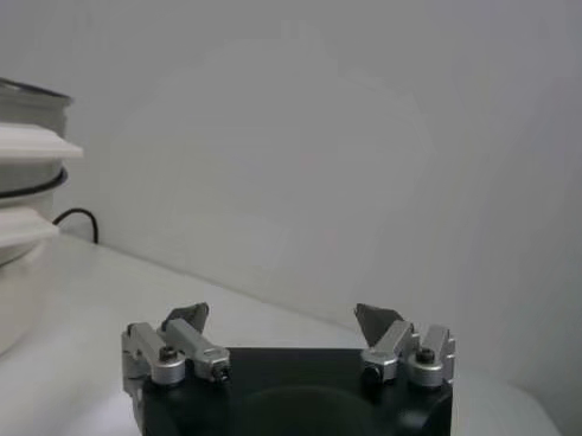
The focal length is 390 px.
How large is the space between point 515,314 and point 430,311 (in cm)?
9.3

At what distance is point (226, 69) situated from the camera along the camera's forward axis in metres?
0.51

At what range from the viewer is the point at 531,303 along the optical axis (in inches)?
18.37

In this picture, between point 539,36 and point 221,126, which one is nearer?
point 539,36

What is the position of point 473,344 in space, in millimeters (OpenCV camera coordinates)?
(223, 155, 489)

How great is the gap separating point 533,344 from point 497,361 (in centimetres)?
4.6

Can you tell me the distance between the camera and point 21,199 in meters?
0.27

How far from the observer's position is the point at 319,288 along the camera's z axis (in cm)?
52.2

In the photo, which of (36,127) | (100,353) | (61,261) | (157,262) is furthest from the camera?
(157,262)

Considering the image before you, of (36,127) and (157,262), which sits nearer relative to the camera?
(36,127)

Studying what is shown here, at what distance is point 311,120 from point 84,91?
0.35 metres

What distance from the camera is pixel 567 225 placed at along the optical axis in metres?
0.45

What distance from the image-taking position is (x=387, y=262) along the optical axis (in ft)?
1.63

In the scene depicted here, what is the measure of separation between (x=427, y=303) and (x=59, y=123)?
0.45 meters

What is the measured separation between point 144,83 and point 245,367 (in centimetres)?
49.6

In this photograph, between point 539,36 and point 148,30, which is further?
point 148,30

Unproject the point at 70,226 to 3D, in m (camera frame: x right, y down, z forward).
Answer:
(-0.352, 0.014, 0.595)

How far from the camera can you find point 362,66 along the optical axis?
1.528ft

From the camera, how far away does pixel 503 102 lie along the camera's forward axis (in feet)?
1.44

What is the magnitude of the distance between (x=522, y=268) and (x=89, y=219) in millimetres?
598

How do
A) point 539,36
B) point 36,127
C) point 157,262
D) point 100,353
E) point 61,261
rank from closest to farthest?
point 36,127, point 100,353, point 539,36, point 61,261, point 157,262

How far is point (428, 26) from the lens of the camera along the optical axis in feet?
1.45

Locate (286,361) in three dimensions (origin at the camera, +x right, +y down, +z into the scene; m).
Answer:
(-0.002, 0.058, 0.156)
